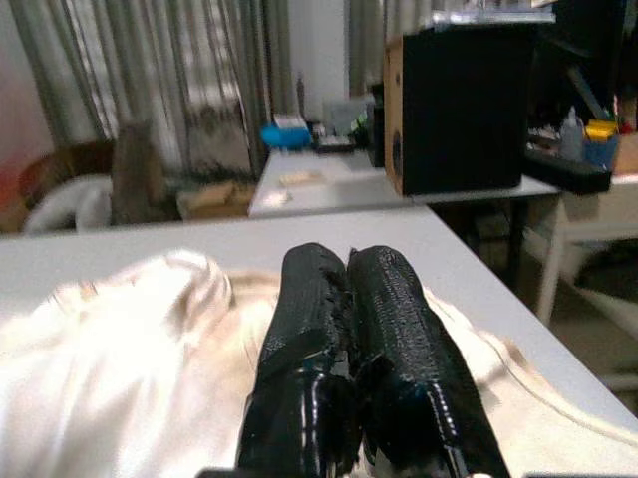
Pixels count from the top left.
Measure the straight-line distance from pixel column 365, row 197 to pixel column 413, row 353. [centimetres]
90.0 cm
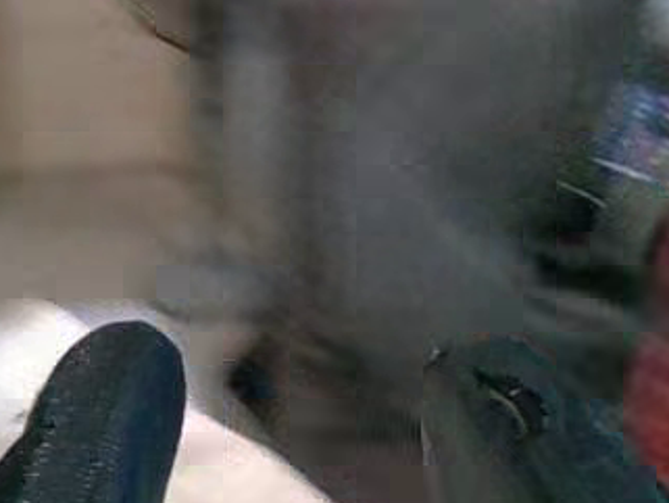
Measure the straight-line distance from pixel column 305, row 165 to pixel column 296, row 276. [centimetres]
12.9 cm
